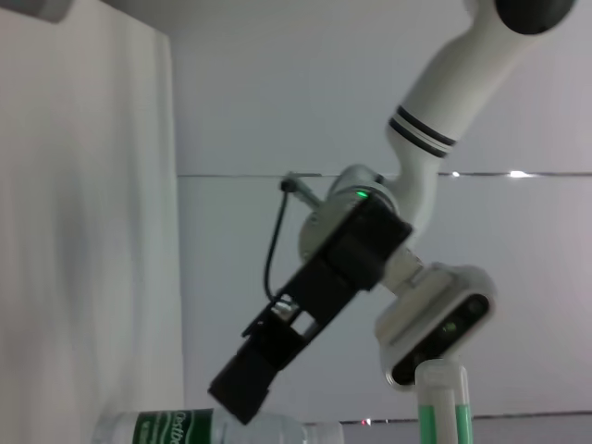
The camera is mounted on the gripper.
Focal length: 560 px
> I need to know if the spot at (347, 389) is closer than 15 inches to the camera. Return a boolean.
false
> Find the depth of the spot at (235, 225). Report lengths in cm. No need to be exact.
From the viewpoint of this photo, the spot at (235, 225) is 85 centimeters away.
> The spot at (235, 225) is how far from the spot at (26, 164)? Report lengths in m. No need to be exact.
The distance separating the spot at (26, 164) and the spot at (235, 225) is roughly 0.56 meters.
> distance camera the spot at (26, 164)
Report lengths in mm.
In this image, the depth of the spot at (26, 164) is roughly 283 millimeters.
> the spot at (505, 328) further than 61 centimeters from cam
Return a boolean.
true
